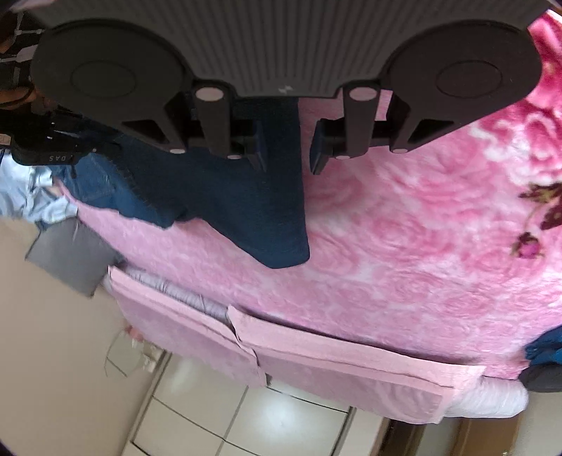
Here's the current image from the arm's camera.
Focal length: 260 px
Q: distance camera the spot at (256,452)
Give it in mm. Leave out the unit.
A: 1475
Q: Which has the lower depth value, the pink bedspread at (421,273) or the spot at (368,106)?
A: spot at (368,106)
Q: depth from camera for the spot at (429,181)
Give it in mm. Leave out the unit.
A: 189
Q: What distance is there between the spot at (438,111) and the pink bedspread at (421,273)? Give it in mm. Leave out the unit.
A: 286
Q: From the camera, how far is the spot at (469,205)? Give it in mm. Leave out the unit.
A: 187
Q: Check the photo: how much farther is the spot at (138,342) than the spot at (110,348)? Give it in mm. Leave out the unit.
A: 213
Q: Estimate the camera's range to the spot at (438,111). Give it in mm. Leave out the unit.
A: 61
